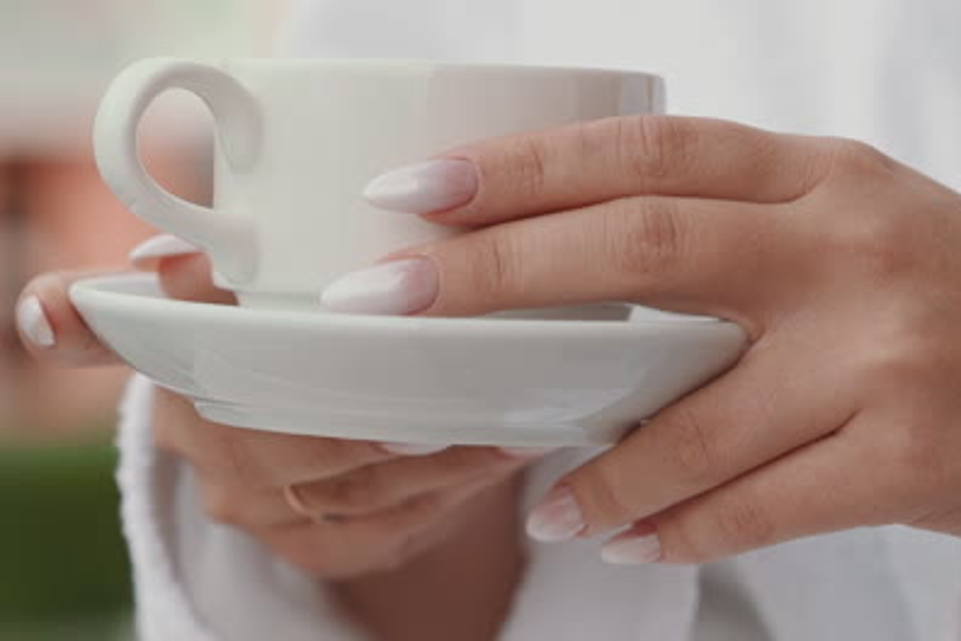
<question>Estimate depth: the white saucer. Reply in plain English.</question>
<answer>The camera is separated from the white saucer by 482 millimetres.</answer>
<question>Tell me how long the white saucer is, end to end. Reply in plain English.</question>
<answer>Based on the photo, the length of the white saucer is estimated at 134 millimetres.</answer>
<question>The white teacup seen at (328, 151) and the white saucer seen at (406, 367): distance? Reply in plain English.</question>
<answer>The straight-line distance between the white teacup seen at (328, 151) and the white saucer seen at (406, 367) is 86 millimetres.</answer>
